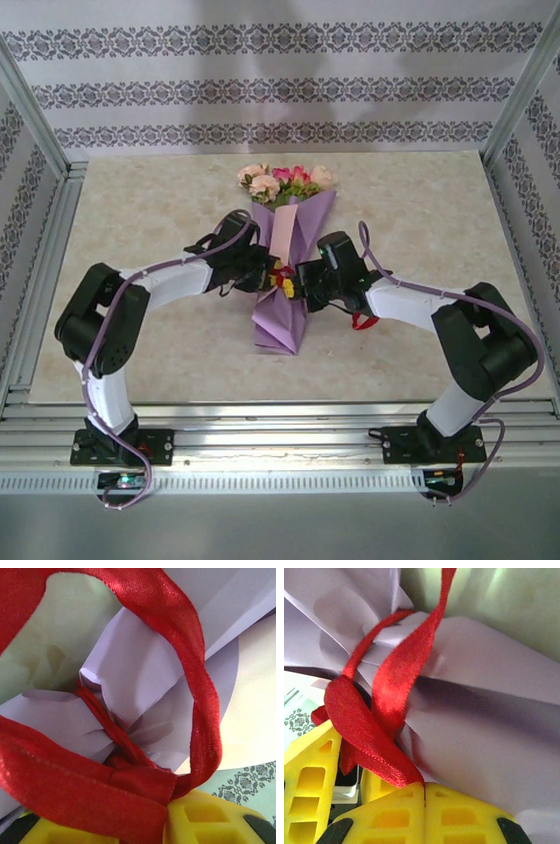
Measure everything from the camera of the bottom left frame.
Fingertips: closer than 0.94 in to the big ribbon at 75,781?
No
